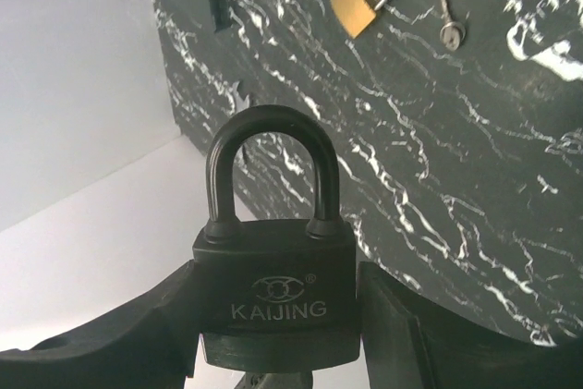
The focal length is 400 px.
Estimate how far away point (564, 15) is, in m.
0.210
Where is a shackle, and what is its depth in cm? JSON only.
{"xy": [262, 118], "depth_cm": 12.0}
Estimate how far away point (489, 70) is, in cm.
25.9
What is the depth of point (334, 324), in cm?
13.4
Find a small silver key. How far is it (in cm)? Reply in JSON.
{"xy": [453, 31], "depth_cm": 26.2}
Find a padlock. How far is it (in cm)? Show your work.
Location: (275, 264)
Opposite edges: (265, 105), (282, 372)
Size in pixels = sqrt((282 - 265)**2 + (372 - 105)**2) = 268 px
Real size ~ 8.9 cm
Depth = focal length * real size / size in pixels = 400 * 8.9 / 268 = 13.3 cm
